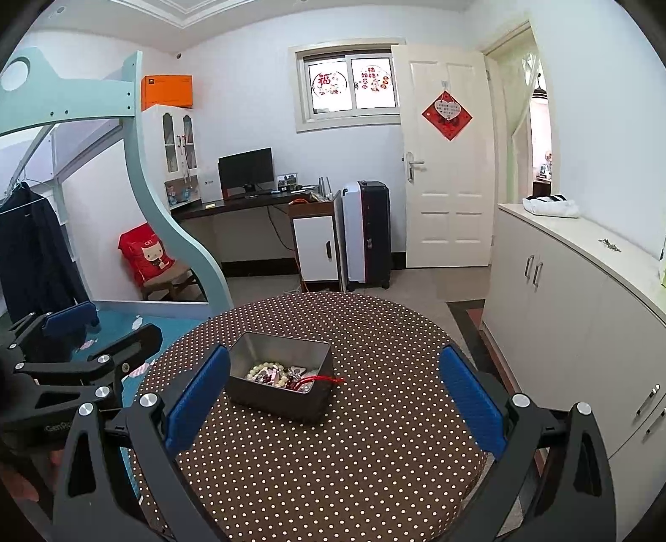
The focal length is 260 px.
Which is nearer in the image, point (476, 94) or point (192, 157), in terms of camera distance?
point (476, 94)

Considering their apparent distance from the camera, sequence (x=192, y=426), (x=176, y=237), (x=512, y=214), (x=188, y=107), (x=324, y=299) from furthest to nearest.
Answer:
(x=188, y=107) → (x=512, y=214) → (x=176, y=237) → (x=324, y=299) → (x=192, y=426)

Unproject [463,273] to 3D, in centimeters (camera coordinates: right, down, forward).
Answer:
(116.5, 1.9, 213.9)

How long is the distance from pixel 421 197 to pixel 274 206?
1.308 meters

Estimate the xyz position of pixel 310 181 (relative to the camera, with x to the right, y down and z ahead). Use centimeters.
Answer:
(-19.4, -77.3, 216.7)

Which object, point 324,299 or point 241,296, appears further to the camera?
point 241,296

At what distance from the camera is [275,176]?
7.135 feet

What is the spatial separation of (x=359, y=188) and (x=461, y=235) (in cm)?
106.3

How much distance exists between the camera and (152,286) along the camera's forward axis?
157.4 cm

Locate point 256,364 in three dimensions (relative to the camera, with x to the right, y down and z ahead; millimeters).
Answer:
(-128, 157, 408)

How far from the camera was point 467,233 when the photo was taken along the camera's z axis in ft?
6.895

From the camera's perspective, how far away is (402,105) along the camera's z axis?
1.743 m

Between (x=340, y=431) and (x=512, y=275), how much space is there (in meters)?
1.119

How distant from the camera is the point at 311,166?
211.7 centimetres

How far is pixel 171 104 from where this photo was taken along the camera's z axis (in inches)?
63.60

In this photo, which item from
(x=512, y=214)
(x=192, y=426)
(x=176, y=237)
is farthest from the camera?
(x=512, y=214)

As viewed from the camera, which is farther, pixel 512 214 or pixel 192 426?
pixel 512 214

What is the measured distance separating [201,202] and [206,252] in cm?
168.0

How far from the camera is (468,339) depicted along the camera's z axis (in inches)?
54.09

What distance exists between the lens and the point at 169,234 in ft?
2.839

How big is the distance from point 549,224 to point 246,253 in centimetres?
251.6

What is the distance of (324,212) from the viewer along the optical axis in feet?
5.476

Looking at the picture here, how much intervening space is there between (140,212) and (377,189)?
1.867 metres
